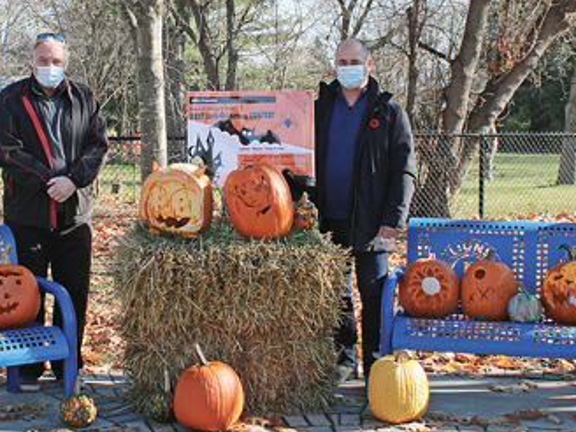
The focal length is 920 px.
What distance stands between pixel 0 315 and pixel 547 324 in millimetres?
3044

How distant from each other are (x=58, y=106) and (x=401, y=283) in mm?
2250

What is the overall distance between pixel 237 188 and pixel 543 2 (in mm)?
8188

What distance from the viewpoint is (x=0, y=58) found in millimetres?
23518

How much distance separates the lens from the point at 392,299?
208 inches

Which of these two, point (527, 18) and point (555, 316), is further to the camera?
point (527, 18)

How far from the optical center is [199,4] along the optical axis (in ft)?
67.3

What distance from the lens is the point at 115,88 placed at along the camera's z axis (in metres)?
23.7

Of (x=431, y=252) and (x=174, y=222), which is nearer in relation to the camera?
(x=174, y=222)

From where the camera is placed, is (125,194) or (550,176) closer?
(125,194)

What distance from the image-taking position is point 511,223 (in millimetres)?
5819

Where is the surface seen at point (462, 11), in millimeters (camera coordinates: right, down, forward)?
(3988, -4729, 21325)

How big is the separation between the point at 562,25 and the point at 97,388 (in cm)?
837

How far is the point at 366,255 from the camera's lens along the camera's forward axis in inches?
220

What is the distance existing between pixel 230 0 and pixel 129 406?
16657 mm

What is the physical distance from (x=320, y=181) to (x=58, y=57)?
5.76 feet

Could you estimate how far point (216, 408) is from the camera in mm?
4641

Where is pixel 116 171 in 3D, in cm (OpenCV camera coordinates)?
(-333, -86, 1756)

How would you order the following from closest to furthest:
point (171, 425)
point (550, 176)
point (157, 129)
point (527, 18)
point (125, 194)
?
point (171, 425) < point (157, 129) < point (527, 18) < point (125, 194) < point (550, 176)

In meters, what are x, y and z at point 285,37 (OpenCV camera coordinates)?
(-0.09, -5.24, 26.69)

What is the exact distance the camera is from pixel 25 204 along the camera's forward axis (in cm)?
523

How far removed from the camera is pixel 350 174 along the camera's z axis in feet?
18.4

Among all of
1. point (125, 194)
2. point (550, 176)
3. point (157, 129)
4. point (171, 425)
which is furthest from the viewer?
point (550, 176)
